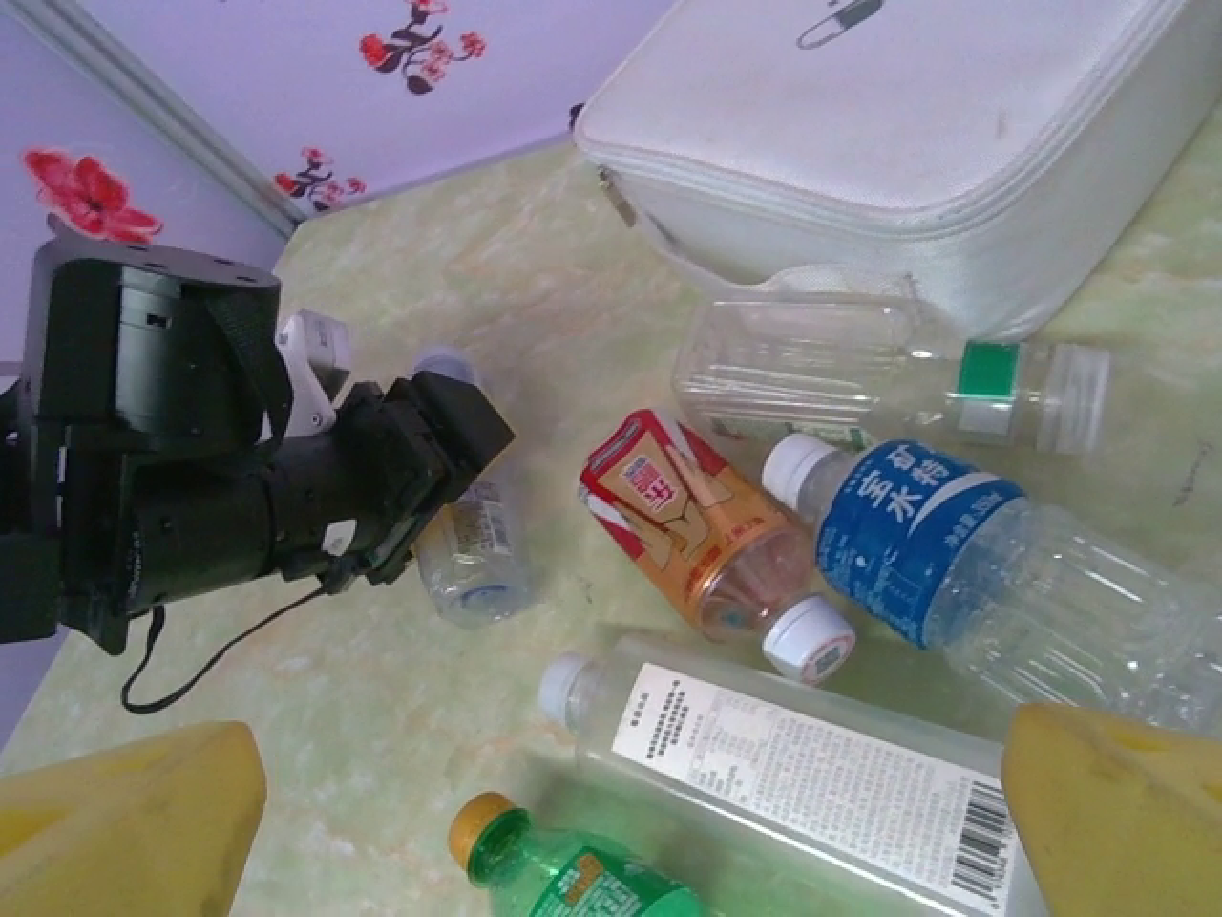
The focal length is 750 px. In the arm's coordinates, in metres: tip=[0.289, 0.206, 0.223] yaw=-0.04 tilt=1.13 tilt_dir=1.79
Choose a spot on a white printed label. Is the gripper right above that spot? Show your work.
White printed label: pixel (802, 765)
Where the gripper would land: (902, 877)
Error right in the image ≈ -0.021 m
Error up in the image ≈ 0.031 m
Image right, in the arm's axes = (cos(yaw), sin(yaw)) = (cos(-0.04), sin(-0.04)) = (0.999, -0.040)
Image up, in the arm's axes = (-sin(yaw), cos(yaw)) = (0.040, 0.999)
Move = error right × image right + error up × image up = -0.021 × (0.999, -0.040) + 0.031 × (0.040, 0.999) = (-0.020, 0.032) m
New position = tip + move = (0.289, 0.206) + (-0.020, 0.032) = (0.269, 0.238) m
Distance to move = √((-0.020)² + 0.032²) = 0.038 m
Lined up (within 0.02 m)? 0.038 ≥ 0.02, so no
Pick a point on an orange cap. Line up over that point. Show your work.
Orange cap: pixel (476, 826)
Where the gripper would land: (902, 877)
Error right in the image ≈ -0.156 m
Error up in the image ≈ 0.030 m
Image right, in the arm's axes = (cos(yaw), sin(yaw)) = (cos(-0.04), sin(-0.04)) = (0.999, -0.040)
Image up, in the arm's axes = (-sin(yaw), cos(yaw)) = (0.040, 0.999)
Move = error right × image right + error up × image up = -0.156 × (0.999, -0.040) + 0.030 × (0.040, 0.999) = (-0.155, 0.036) m
New position = tip + move = (0.289, 0.206) + (-0.155, 0.036) = (0.134, 0.242) m
Distance to move = √((-0.155)² + 0.036²) = 0.159 m
Lined up to begin with (within 0.02 m)? 0.159 ≥ 0.02, so no
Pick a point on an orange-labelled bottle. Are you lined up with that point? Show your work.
Orange-labelled bottle: pixel (688, 524)
Where the gripper would land: (902, 877)
Error right in the image ≈ -0.051 m
Error up in the image ≈ 0.124 m
Image right, in the arm's axes = (cos(yaw), sin(yaw)) = (cos(-0.04), sin(-0.04)) = (0.999, -0.040)
Image up, in the arm's axes = (-sin(yaw), cos(yaw)) = (0.040, 0.999)
Move = error right × image right + error up × image up = -0.051 × (0.999, -0.040) + 0.124 × (0.040, 0.999) = (-0.046, 0.126) m
New position = tip + move = (0.289, 0.206) + (-0.046, 0.126) = (0.243, 0.332) m
Distance to move = √((-0.046)² + 0.126²) = 0.134 m
Lined up (within 0.02 m)? 0.134 ≥ 0.02, so no
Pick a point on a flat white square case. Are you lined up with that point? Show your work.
Flat white square case: pixel (898, 134)
Where the gripper would land: (902, 877)
Error right in the image ≈ 0.066 m
Error up in the image ≈ 0.240 m
Image right, in the arm's axes = (cos(yaw), sin(yaw)) = (cos(-0.04), sin(-0.04)) = (0.999, -0.040)
Image up, in the arm's axes = (-sin(yaw), cos(yaw)) = (0.040, 0.999)
Move = error right × image right + error up × image up = 0.066 × (0.999, -0.040) + 0.240 × (0.040, 0.999) = (0.076, 0.237) m
New position = tip + move = (0.289, 0.206) + (0.076, 0.237) = (0.365, 0.443) m
Distance to move = √(0.076² + 0.237²) = 0.249 m
Lined up (within 0.02 m)? 0.249 ≥ 0.02, so no
